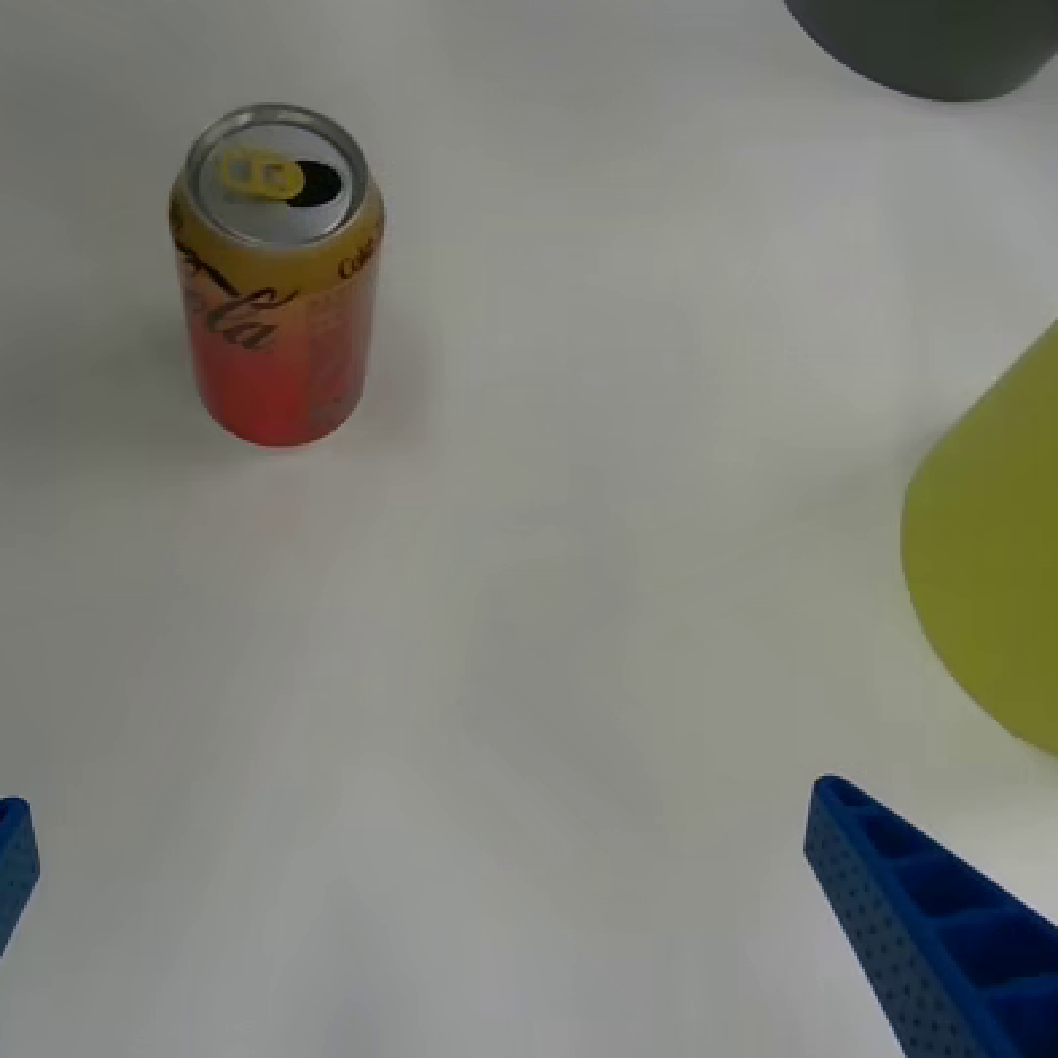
width of the can - 0.058 m
the can distance to camera - 0.299 m
